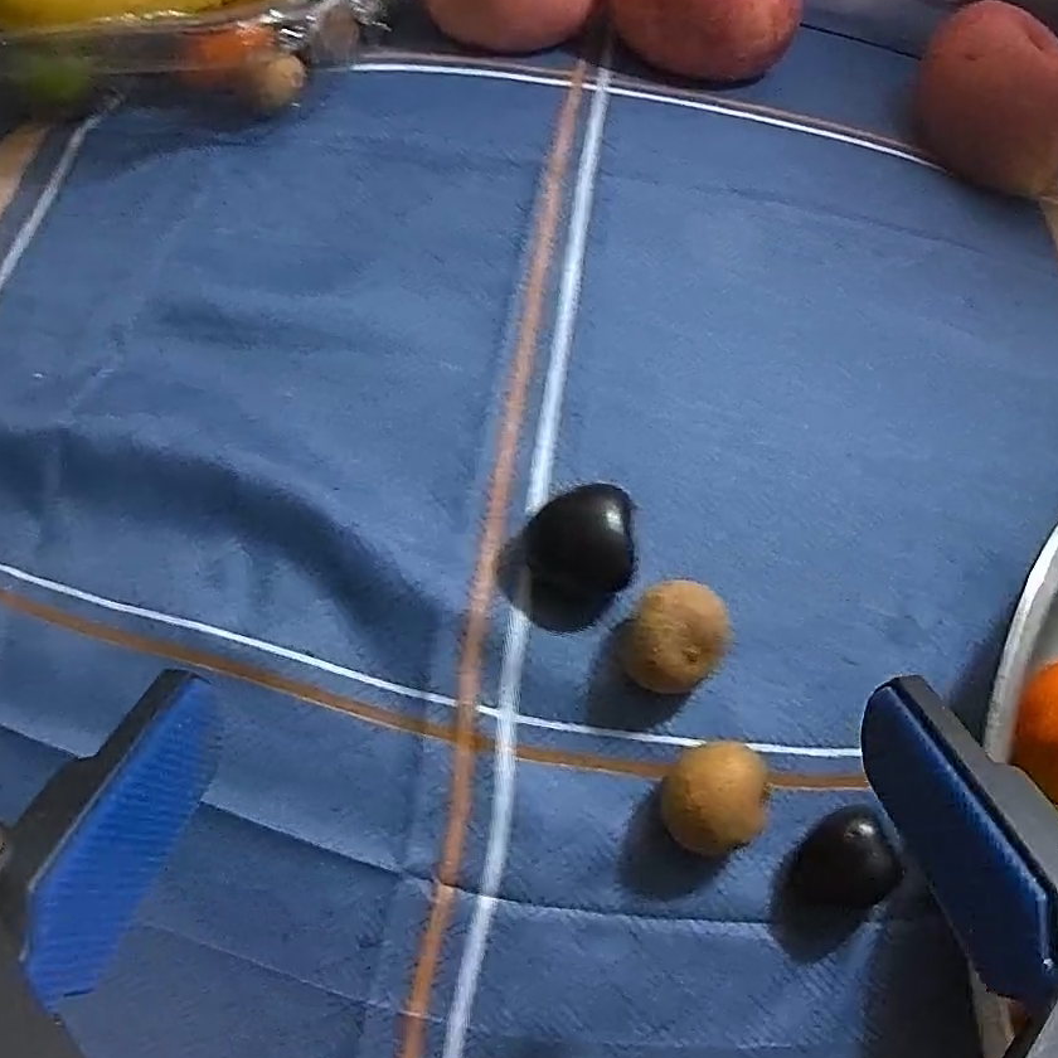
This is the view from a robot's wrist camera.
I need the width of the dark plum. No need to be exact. approximately 1 inch
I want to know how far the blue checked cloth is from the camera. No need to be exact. approximately 8 inches
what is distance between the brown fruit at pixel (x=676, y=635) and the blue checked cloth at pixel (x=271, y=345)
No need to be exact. approximately 5 inches
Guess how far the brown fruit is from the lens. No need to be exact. approximately 7 inches
